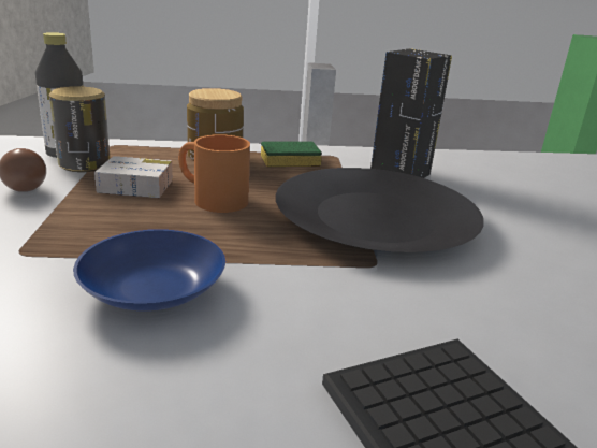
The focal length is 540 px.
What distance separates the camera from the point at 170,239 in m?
0.564

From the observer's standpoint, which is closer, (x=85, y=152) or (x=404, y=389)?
(x=404, y=389)

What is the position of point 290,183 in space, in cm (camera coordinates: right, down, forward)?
(-1.1, -5.7, 74.0)

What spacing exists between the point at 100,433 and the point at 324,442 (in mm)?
151

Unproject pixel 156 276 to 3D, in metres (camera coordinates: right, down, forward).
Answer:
(-0.141, 0.052, 0.531)

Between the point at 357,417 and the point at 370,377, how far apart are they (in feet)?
0.129

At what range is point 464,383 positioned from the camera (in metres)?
0.404

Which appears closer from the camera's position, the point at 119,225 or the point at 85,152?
the point at 119,225

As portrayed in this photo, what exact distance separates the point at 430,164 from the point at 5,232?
607 mm

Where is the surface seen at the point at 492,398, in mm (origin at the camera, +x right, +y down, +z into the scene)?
(142, 128, 394)

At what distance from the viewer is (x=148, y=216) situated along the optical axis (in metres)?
0.662

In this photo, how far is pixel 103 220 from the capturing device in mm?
643

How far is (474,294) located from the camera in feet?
1.805

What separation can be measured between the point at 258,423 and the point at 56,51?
64.6 cm

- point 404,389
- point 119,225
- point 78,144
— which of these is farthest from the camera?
point 78,144

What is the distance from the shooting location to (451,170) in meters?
0.905

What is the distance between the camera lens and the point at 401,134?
2.629 ft

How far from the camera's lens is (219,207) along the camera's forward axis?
2.242ft

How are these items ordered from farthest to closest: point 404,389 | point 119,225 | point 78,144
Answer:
1. point 78,144
2. point 119,225
3. point 404,389

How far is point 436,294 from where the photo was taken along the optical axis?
0.545 metres

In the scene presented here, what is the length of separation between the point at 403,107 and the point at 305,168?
181 mm

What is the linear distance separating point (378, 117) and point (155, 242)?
1.360 feet
